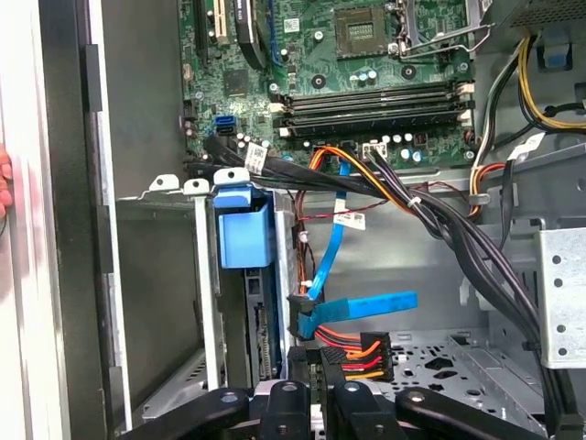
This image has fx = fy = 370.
- estimated depth of the black power plug @ (379, 347) (millimeters): 187
- point (450, 209) ↔ the black power plug @ (379, 347) distance (millimeters): 110
- camera-nearest of point (562, 60) and point (316, 369): point (316, 369)
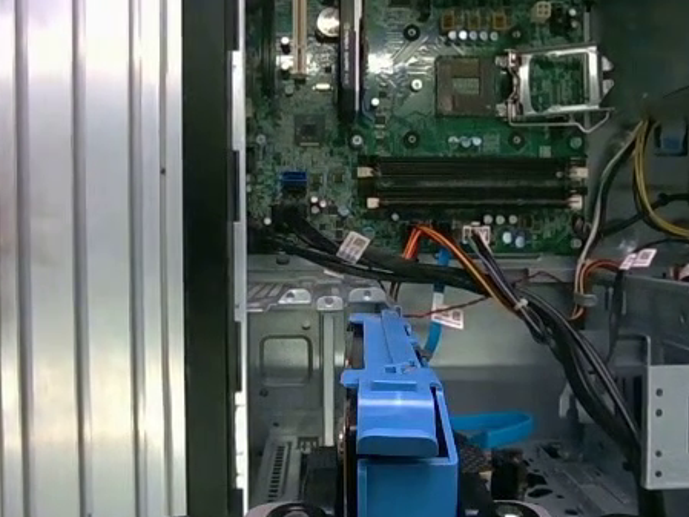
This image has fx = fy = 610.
- estimated depth of the case @ (491, 375) (millimeters): 451
- point (97, 349) ↔ point (141, 439) distance (millimeters): 73
- camera-nearest of the carrier @ (398, 442) and point (11, 151): carrier @ (398, 442)
